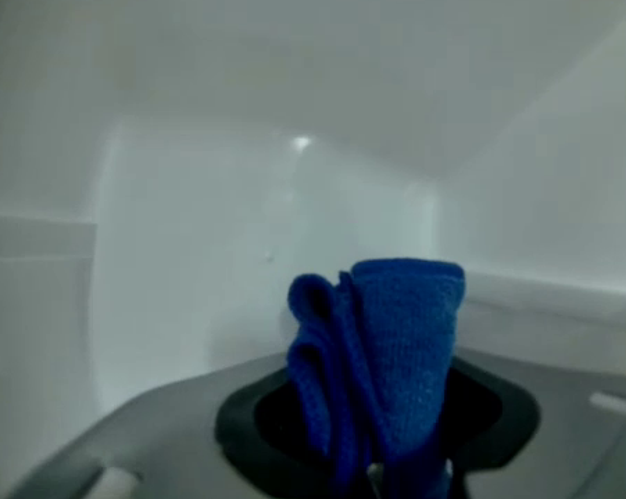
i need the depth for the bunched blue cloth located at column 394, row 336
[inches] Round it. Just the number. 2
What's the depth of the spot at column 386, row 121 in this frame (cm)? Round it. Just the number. 12
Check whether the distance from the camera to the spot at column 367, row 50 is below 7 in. yes
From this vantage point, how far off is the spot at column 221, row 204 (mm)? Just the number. 115
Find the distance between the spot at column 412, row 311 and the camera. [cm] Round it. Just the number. 6
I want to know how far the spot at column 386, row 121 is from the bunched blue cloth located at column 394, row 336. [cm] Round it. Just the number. 13
